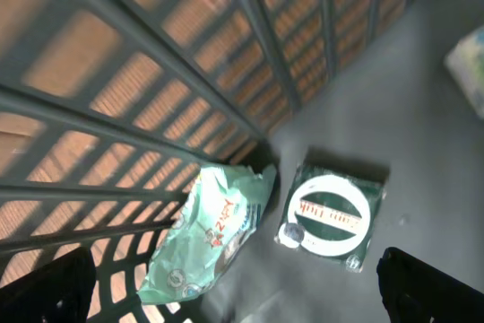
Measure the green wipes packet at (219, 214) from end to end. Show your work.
Real size ≈ 10.9 cm
Edges: (170, 302), (246, 167)
Size in pixels = √((246 − 170)² + (302 − 167)²) = 155 px
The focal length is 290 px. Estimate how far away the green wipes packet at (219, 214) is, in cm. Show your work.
Distance = focal length × real size ÷ size in pixels = 290 × 10.9 ÷ 155 = 20.4 cm
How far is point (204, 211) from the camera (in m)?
0.206
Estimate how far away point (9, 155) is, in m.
0.092
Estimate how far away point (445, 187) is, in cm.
20.9
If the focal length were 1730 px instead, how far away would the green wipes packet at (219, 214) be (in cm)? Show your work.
Distance = focal length × real size ÷ size in pixels = 1730 × 10.9 ÷ 155 = 121.7 cm
